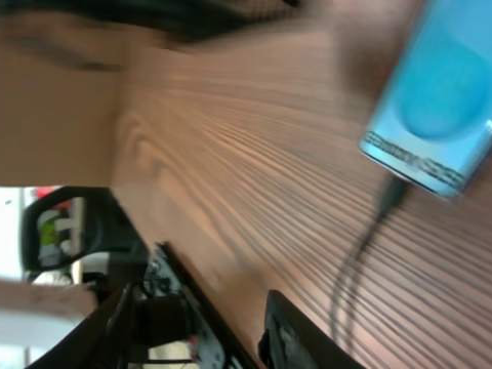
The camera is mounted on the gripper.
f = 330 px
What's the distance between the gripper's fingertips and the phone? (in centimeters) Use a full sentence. The phone lies roughly 18.8 cm from the fingertips.
